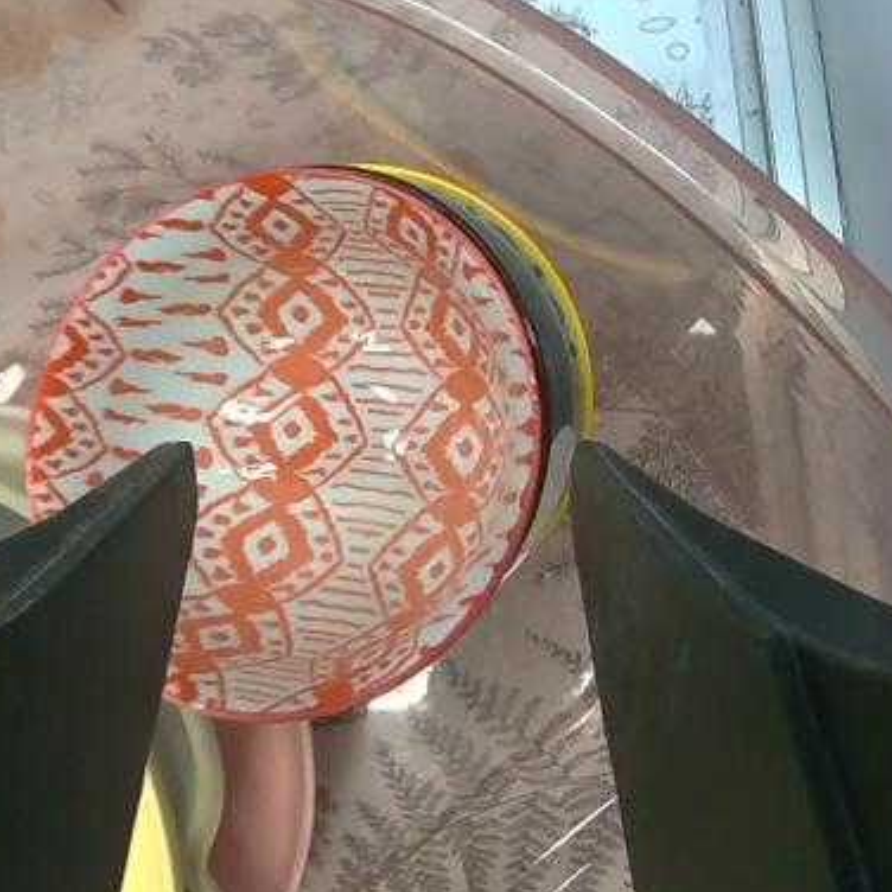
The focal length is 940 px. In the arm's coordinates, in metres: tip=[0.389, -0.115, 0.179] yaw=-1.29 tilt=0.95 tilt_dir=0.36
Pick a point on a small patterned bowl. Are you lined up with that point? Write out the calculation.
Small patterned bowl: at (302, 323)
Where the gripper would land if it went straight down: (415, 450)
Error right in the picture ≈ -0.026 m
Error up in the picture ≈ 0.028 m
Picture right, in the arm's axes = (cos(yaw), sin(yaw)) = (cos(-1.29), sin(-1.29)) = (0.277, -0.961)
Picture up, in the arm's axes = (-sin(yaw), cos(yaw)) = (0.961, 0.277)
Move = error right × picture right + error up × picture up = -0.026 × (0.277, -0.961) + 0.028 × (0.961, 0.277) = (0.020, 0.033) m
Target = tip + move = (0.389, -0.115) + (0.020, 0.033) = (0.409, -0.082) m
Distance to move = √(0.020² + 0.033²) = 0.039 m
Lined up (within 0.02 m)? 0.039 ≥ 0.02, so no
